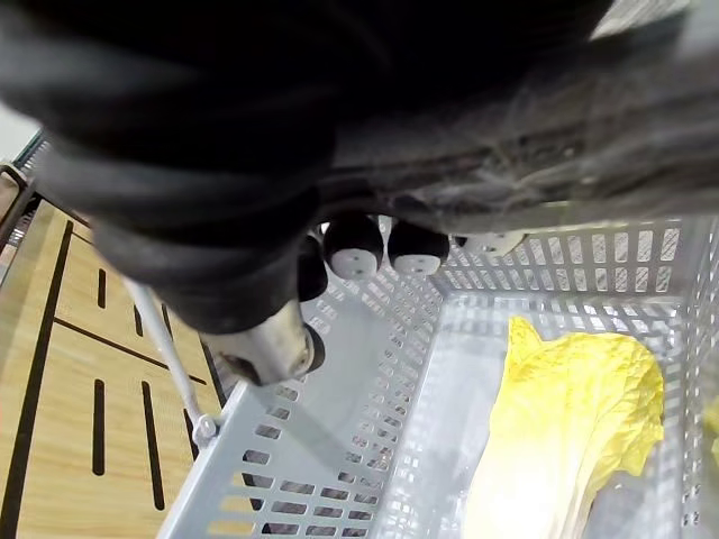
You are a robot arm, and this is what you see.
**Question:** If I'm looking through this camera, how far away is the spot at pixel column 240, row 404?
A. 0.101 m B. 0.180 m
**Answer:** B

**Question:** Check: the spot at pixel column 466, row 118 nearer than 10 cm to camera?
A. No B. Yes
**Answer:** B

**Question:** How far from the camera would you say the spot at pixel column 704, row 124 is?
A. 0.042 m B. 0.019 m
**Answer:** A

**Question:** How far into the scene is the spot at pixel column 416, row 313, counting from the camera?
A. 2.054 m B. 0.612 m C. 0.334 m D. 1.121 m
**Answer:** C

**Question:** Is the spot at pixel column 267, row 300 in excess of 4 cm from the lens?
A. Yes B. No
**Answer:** A

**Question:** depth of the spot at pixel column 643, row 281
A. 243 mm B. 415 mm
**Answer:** A

